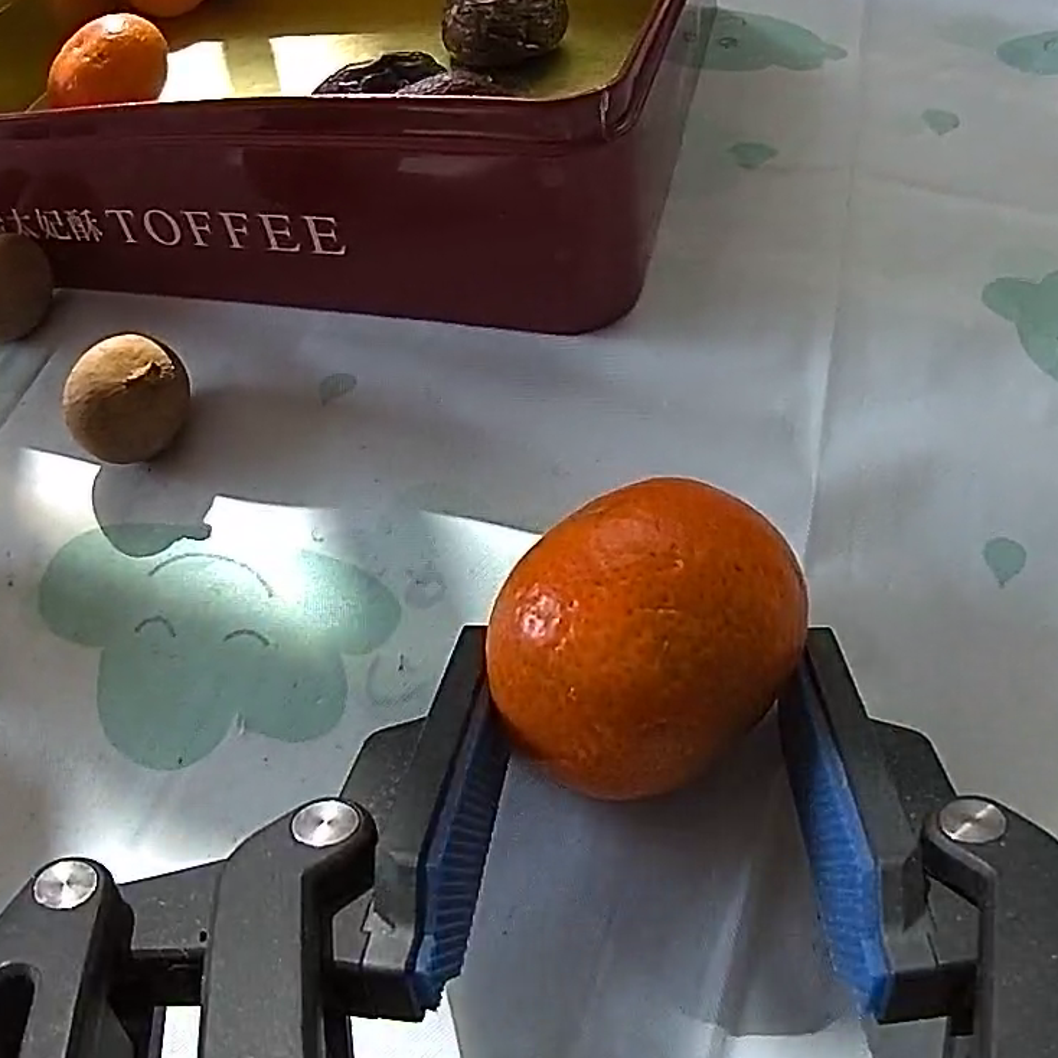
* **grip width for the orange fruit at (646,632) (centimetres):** 3.9
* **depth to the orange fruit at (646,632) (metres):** 0.093
